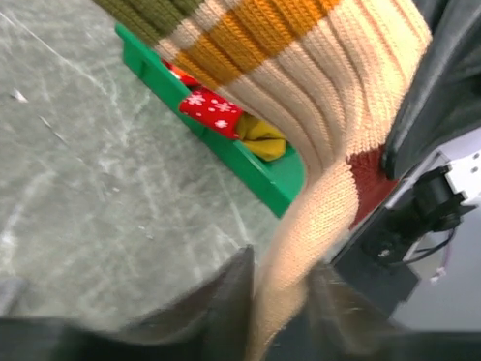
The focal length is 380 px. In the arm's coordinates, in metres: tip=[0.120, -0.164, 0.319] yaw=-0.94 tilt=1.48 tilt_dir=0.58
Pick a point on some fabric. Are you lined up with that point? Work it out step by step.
Fabric: at (318, 55)
Where the gripper would land if lowered straight down: (279, 257)
Offset right in the picture ≈ -0.023 m (measured parallel to the ground, though from here the point appears right of the landing spot)
Offset up in the picture ≈ 0.025 m
Picture right, in the arm's axes = (cos(yaw), sin(yaw)) = (cos(-0.94), sin(-0.94)) = (0.590, -0.808)
Picture up, in the arm's axes = (-sin(yaw), cos(yaw)) = (0.808, 0.590)
Move = offset right × picture right + offset up × picture up = -0.023 × (0.590, -0.808) + 0.025 × (0.808, 0.590) = (0.007, 0.033) m
New position = tip + move = (0.120, -0.164) + (0.007, 0.033) = (0.127, -0.131) m
Length of the move = √(0.007² + 0.033²) = 0.034 m
Lined up (within 0.02 m)? 0.034 ≥ 0.02, so no
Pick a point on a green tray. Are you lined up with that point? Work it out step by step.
Green tray: at (275, 181)
Where the gripper would land if lowered straight down: (279, 257)
Offset right in the picture ≈ 0.102 m
Offset up in the picture ≈ 0.246 m
Picture right, in the arm's axes = (cos(yaw), sin(yaw)) = (cos(-0.94), sin(-0.94)) = (0.590, -0.808)
Picture up, in the arm's axes = (-sin(yaw), cos(yaw)) = (0.808, 0.590)
Move = offset right × picture right + offset up × picture up = 0.102 × (0.590, -0.808) + 0.246 × (0.808, 0.590) = (0.259, 0.063) m
New position = tip + move = (0.120, -0.164) + (0.259, 0.063) = (0.379, -0.101) m
Length of the move = √(0.259² + 0.063²) = 0.267 m
Lined up (within 0.02 m)? 0.267 ≥ 0.02, so no
